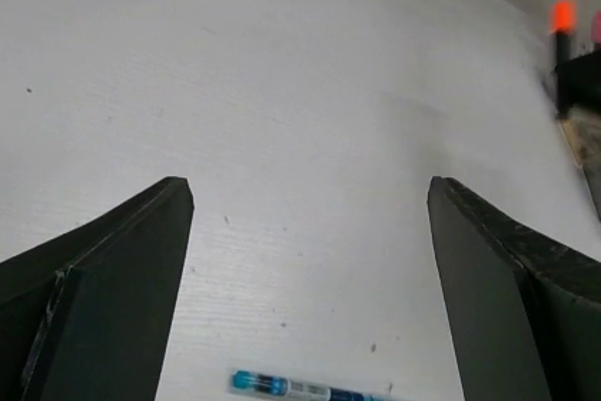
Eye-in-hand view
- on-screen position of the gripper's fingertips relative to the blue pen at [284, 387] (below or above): Above
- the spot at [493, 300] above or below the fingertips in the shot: Below
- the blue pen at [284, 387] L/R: Left
